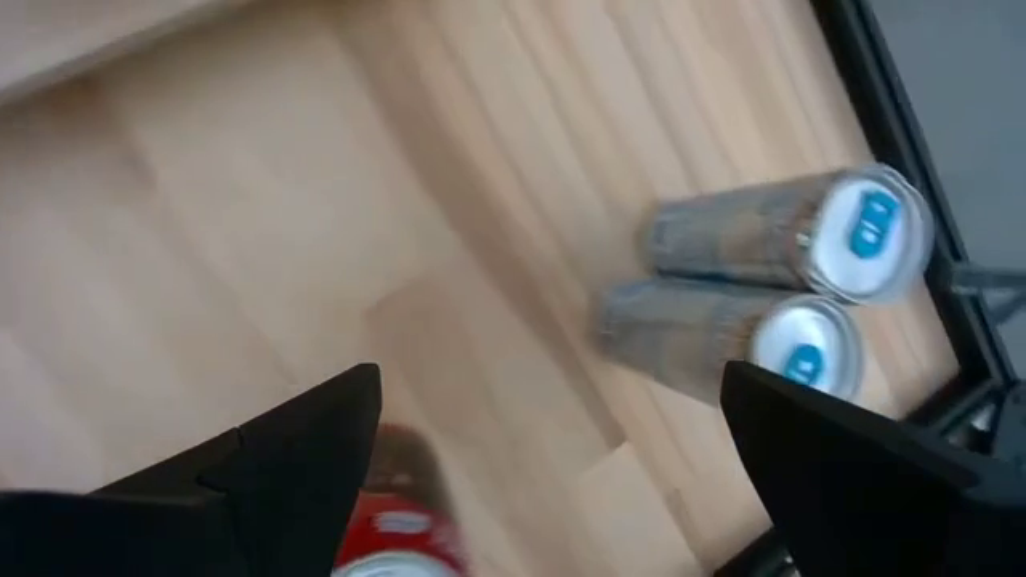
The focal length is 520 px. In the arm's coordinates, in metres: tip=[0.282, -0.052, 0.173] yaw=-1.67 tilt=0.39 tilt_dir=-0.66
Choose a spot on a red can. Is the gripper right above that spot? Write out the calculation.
Red can: at (407, 491)
Spot straight below the gripper: (459, 313)
Gap right in the image ≈ -0.028 m
Gap up in the image ≈ -0.100 m
Image right, in the arm's axes = (cos(yaw), sin(yaw)) = (cos(-1.67), sin(-1.67)) = (-0.099, -0.995)
Image up, in the arm's axes = (-sin(yaw), cos(yaw)) = (0.995, -0.099)
Move = gap right × image right + gap up × image up = -0.028 × (-0.099, -0.995) + (-0.100) × (0.995, -0.099) = (-0.097, 0.038) m
New position = tip + move = (0.282, -0.052) + (-0.097, 0.038) = (0.185, -0.014) m
Length of the move = √((-0.097)² + 0.038²) = 0.104 m
Lined up (within 0.02 m)? 0.104 ≥ 0.02, so no
